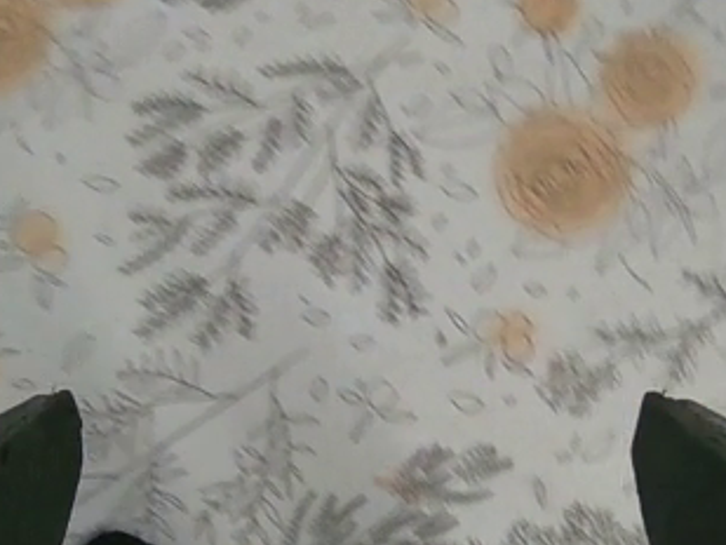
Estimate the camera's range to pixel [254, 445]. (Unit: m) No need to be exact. 0.28 m
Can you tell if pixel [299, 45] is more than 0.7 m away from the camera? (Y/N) N
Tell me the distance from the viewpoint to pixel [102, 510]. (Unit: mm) 280 mm
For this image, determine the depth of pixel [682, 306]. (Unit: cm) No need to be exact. 29 cm
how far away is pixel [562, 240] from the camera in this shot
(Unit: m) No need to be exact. 0.30 m
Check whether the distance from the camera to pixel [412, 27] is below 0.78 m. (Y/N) Y
